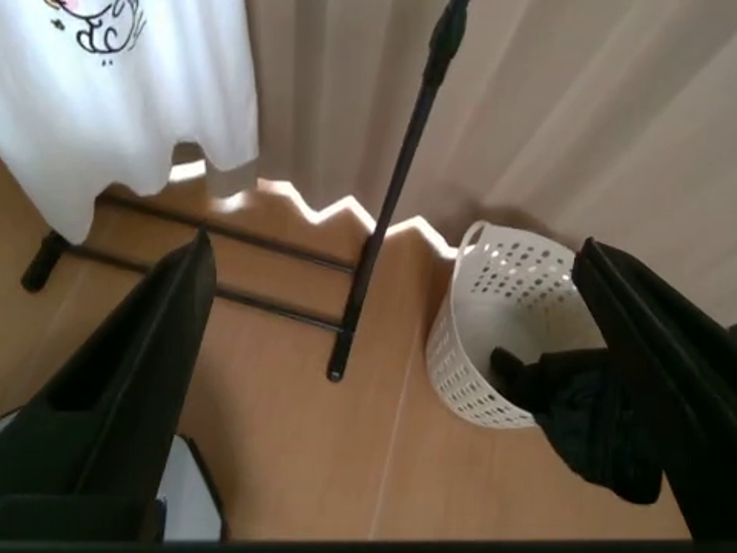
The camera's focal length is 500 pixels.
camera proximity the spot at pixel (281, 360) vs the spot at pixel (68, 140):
the spot at pixel (68, 140)
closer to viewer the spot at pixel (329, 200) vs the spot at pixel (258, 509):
the spot at pixel (258, 509)
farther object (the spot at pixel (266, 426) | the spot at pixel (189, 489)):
the spot at pixel (266, 426)
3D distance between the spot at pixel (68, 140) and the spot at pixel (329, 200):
69 centimeters
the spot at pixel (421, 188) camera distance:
121 centimeters
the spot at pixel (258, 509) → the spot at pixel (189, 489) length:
28 centimeters
